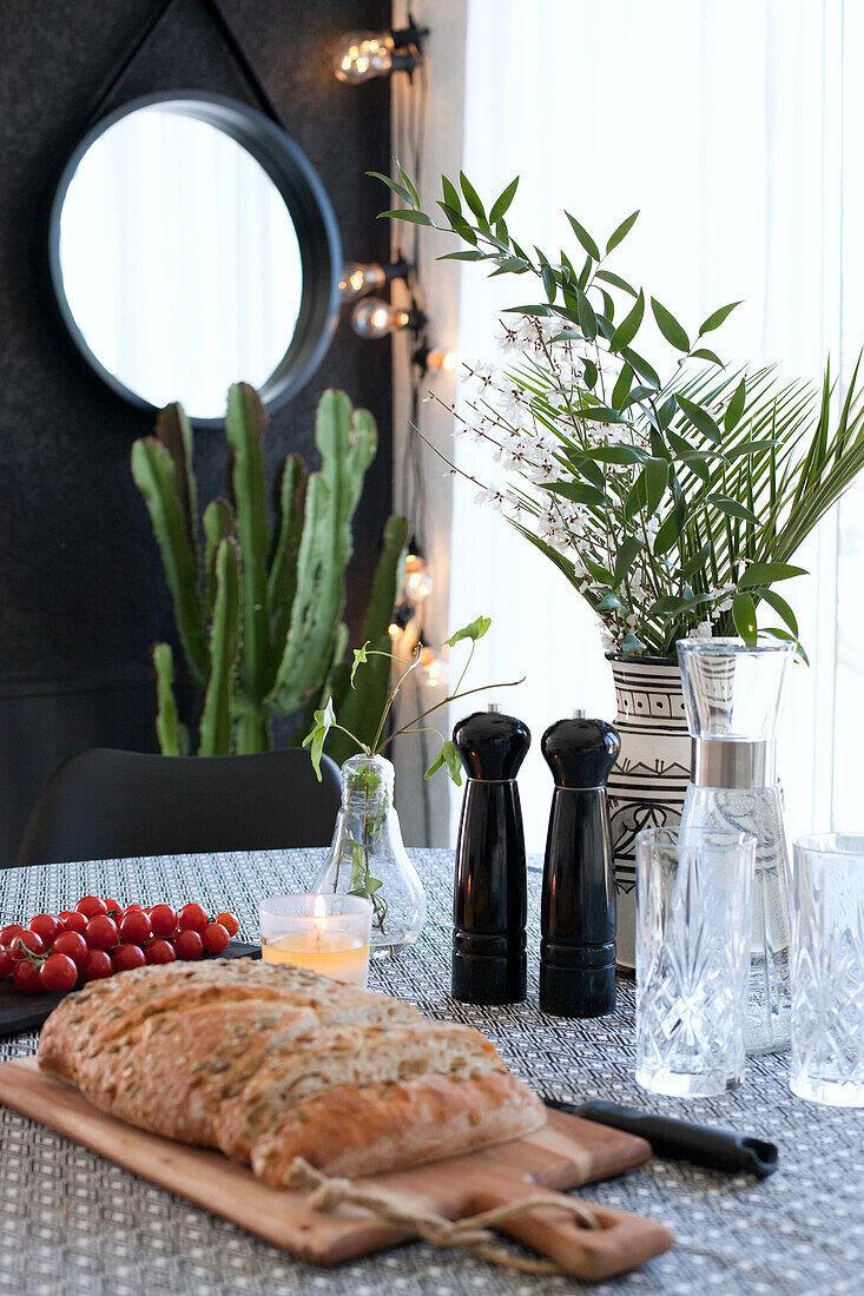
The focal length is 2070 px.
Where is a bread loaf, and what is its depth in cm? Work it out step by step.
Pixel: (284, 1068)
Opposite edges: (43, 1029), (541, 1111)
Span in the image = √((541 - 43)² + (1111 - 1029)²) = 505 px
True span ≈ 28.6 cm
Distance = focal length · true span / span in the image = 2070 · 28.6 / 505 = 117.2 cm
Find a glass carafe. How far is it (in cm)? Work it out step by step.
Pixel: (744, 802)
Opposite edges: (724, 639), (775, 1051)
Span in the image = √((775 - 724)² + (1051 - 639)²) = 415 px
True span ≈ 27.3 cm
Distance = focal length · true span / span in the image = 2070 · 27.3 / 415 = 136.2 cm
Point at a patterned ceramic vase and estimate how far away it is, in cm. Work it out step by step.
Pixel: (645, 774)
Opposite edges: (624, 966), (658, 658)
Span in the image = √((658 - 624)² + (966 - 658)²) = 310 px
True span ≈ 22.6 cm
Distance = focal length · true span / span in the image = 2070 · 22.6 / 310 = 150.9 cm
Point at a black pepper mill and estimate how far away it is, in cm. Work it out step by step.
Pixel: (579, 873)
Opposite edges: (576, 1016), (579, 713)
Span in the image = √((579 - 576)² + (1016 - 713)²) = 303 px
True span ≈ 20.9 cm
Distance = focal length · true span / span in the image = 2070 · 20.9 / 303 = 142.8 cm
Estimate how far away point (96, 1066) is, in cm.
121.6
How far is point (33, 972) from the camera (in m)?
1.44
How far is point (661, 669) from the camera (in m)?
1.51
